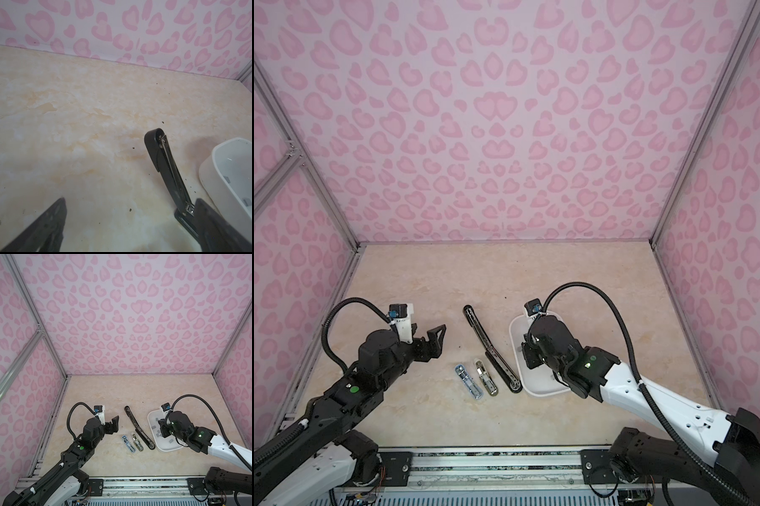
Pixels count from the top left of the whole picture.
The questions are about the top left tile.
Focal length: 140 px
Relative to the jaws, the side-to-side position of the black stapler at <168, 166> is 6.2 centimetres right.
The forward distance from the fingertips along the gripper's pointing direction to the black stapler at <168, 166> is 10.3 centimetres.
